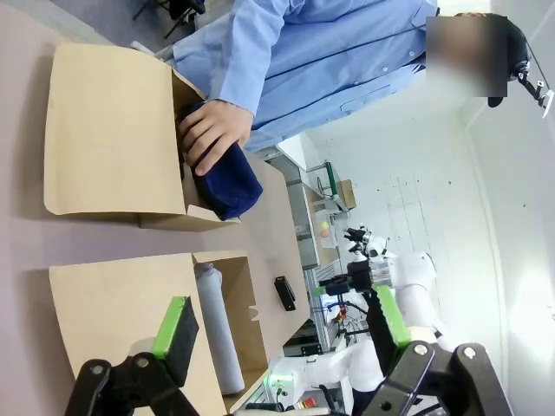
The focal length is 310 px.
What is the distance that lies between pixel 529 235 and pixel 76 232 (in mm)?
3516

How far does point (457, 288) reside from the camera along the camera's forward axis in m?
3.233

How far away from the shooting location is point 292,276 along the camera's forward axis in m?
1.077

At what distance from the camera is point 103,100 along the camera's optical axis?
322 millimetres

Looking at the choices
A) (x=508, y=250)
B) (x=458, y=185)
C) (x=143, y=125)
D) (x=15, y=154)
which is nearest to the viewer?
(x=15, y=154)

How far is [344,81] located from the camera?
27.33 inches

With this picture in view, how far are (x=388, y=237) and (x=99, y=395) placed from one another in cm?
379.3

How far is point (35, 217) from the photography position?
0.266 m

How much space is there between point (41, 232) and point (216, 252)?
0.810 ft

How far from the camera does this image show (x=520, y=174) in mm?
2495

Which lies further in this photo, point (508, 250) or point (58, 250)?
point (508, 250)

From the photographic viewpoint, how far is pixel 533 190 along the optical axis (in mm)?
2320

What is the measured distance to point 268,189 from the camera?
3.432 feet

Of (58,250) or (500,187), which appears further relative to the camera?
(500,187)

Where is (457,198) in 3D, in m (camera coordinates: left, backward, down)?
(-2.176, -3.375, -0.176)

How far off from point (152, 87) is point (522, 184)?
3397 mm

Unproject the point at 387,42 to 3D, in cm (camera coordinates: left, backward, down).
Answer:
(-25.6, -62.9, -39.6)

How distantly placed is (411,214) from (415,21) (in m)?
3.244

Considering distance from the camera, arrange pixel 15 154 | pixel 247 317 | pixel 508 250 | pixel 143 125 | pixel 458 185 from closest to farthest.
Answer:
pixel 15 154 → pixel 143 125 → pixel 247 317 → pixel 508 250 → pixel 458 185

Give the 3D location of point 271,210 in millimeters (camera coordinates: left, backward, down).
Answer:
(17, -1020, -8)

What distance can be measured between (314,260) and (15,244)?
224.2cm

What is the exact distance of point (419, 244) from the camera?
3462 millimetres

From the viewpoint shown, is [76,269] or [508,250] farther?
[508,250]
